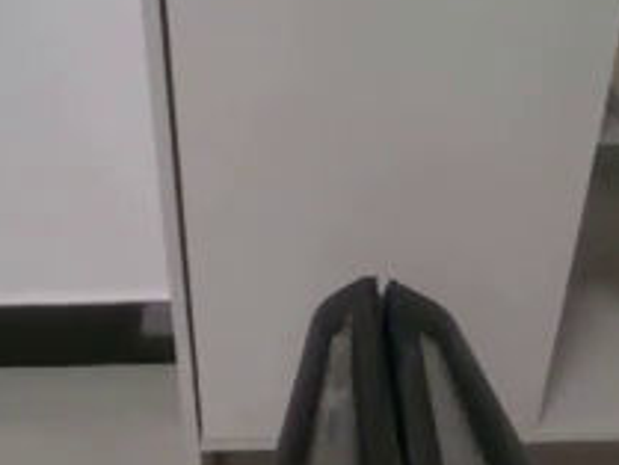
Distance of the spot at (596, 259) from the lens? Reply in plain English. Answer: The estimated depth of the spot at (596, 259) from the camera is 0.806 m.
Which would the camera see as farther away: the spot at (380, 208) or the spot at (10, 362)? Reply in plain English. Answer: Checking the spot at (380, 208) against the spot at (10, 362), the farther from the camera turns out to be the spot at (10, 362).
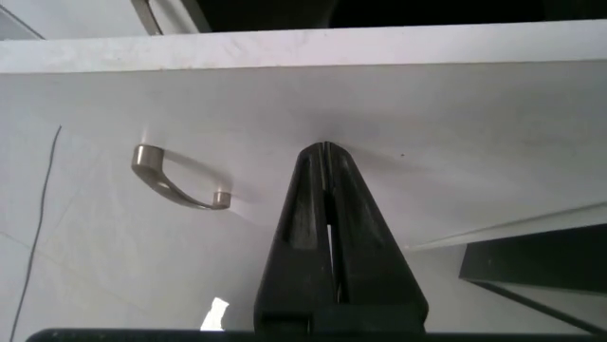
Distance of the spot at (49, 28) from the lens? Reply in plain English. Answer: The estimated depth of the spot at (49, 28) from the camera is 0.597 m.
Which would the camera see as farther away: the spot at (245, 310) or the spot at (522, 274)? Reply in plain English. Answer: Checking the spot at (245, 310) against the spot at (522, 274), the farther from the camera turns out to be the spot at (245, 310).
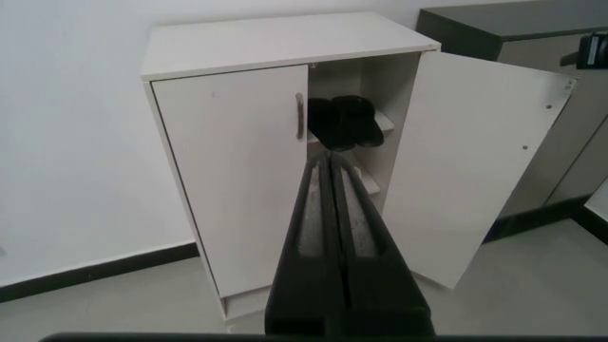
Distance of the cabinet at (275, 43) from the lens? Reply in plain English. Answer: The estimated depth of the cabinet at (275, 43) from the camera is 0.494 m.
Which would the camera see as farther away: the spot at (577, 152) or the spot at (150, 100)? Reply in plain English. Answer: Checking the spot at (577, 152) against the spot at (150, 100), the farther from the camera turns out to be the spot at (577, 152).
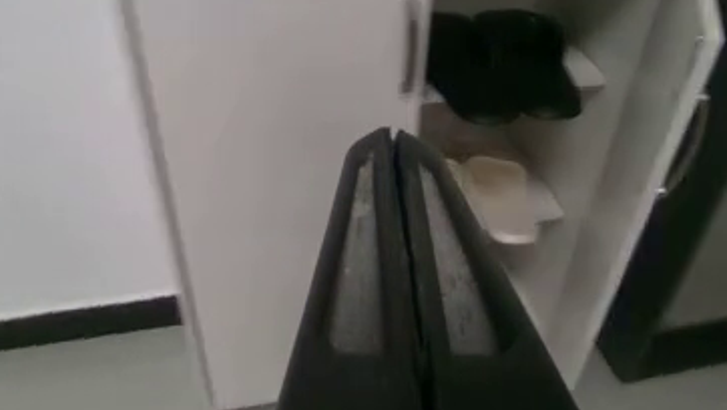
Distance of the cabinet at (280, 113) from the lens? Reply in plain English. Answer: The estimated depth of the cabinet at (280, 113) from the camera is 0.524 m.
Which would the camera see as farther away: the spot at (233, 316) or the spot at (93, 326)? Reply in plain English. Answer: Checking the spot at (233, 316) against the spot at (93, 326), the farther from the camera turns out to be the spot at (93, 326).
